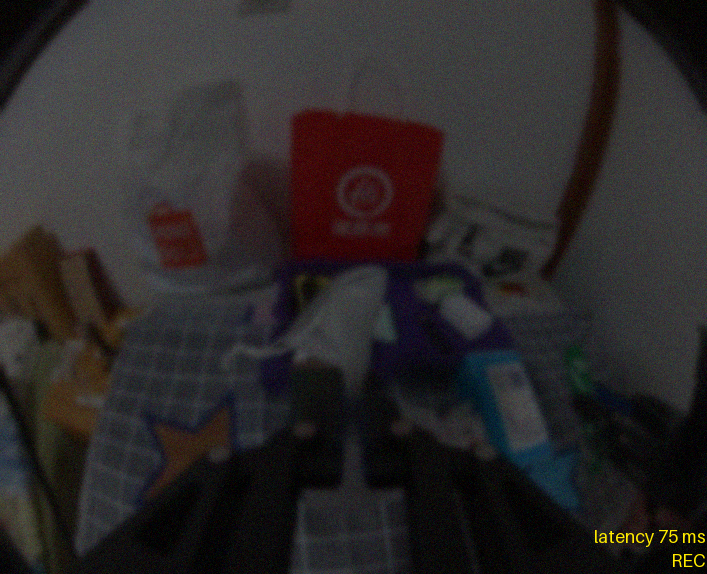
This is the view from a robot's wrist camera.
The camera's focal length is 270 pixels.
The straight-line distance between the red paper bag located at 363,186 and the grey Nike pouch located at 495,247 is 0.28 meters.
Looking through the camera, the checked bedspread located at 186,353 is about 0.33 meters away.
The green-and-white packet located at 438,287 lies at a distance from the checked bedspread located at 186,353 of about 0.39 meters.
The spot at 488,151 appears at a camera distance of 0.46 meters.
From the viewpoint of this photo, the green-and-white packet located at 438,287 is 0.41 meters away.
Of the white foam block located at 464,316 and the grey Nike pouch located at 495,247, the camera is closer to the white foam block.
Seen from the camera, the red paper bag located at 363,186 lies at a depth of 0.38 meters.
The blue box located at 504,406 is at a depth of 0.26 meters.
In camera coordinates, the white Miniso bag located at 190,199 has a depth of 0.27 meters.
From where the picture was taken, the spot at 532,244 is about 0.47 meters away.
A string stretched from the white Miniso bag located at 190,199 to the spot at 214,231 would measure 0.06 meters.
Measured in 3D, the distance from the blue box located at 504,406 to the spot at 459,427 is 0.06 meters.
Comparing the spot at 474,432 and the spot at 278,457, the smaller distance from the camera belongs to the spot at 278,457.
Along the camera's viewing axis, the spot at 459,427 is 0.27 meters out.
